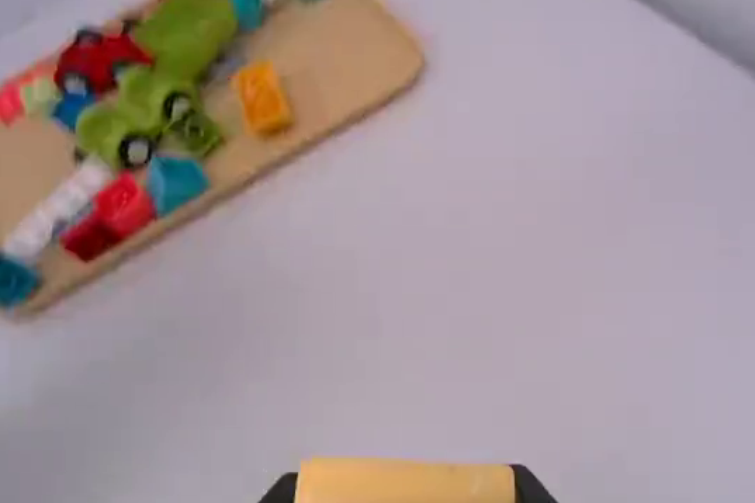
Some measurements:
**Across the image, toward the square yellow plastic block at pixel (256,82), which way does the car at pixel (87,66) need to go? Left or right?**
Right

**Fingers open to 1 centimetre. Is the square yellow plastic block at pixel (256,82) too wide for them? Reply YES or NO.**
YES

